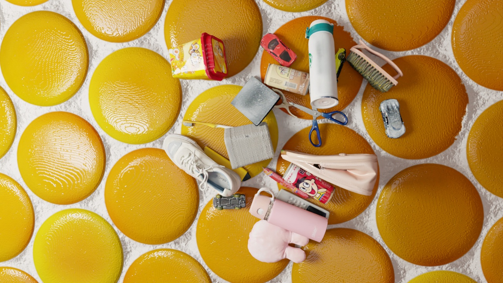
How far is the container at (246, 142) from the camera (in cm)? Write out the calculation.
Edge pixels: (226, 149), (271, 138)
Real size ≈ 12.0 cm
Size in the image = √((271 - 226)² + (149 - 138)²) = 46 px
Focal length ≈ 360 px
Depth = focal length × real size / size in the image = 360 × 12.0 / 46 = 93.9 cm
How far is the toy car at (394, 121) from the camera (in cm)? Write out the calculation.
Edge pixels: (386, 99), (397, 138)
Real size ≈ 10.4 cm
Size in the image = √((397 - 386)² + (138 - 99)²) = 41 px
Depth = focal length × real size / size in the image = 360 × 10.4 / 41 = 91.3 cm
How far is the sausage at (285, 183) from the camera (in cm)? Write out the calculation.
Edge pixels: (263, 168), (307, 198)
Real size ≈ 14.4 cm
Size in the image = √((307 - 263)² + (198 - 168)²) = 53 px
Depth = focal length × real size / size in the image = 360 × 14.4 / 53 = 97.8 cm
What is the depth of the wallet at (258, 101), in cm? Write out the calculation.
Edge pixels: (266, 86), (244, 115)
Real size ≈ 9.7 cm
Size in the image = √((266 - 244)² + (115 - 86)²) = 36 px
Depth = focal length × real size / size in the image = 360 × 9.7 / 36 = 97.0 cm
